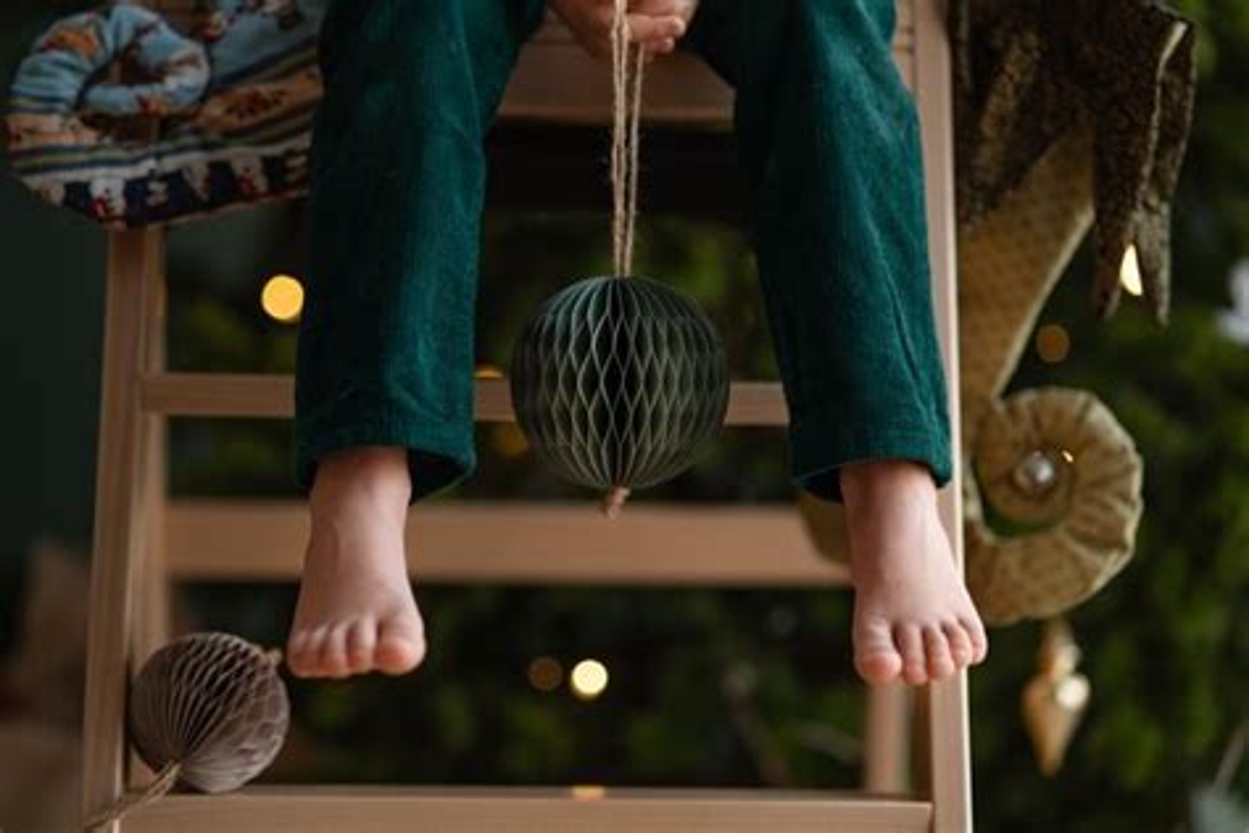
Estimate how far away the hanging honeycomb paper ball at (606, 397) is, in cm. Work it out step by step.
Edges: (509, 384), (730, 384)
Actual size ≈ 10.4 cm
Size in the image = 730 - 509 = 221 px
Focal length ≈ 3040 px
Distance from the camera = focal length * actual size / size in the image = 3040 * 10.4 / 221 = 143.1 cm
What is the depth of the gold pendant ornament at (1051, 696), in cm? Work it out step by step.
Edges: (1061, 617), (1046, 776)
Actual size ≈ 10.2 cm
Size in the image = sqrt((1061 - 1046)^2 + (776 - 617)^2) = 160 px
Distance from the camera = focal length * actual size / size in the image = 3040 * 10.2 / 160 = 193.8 cm
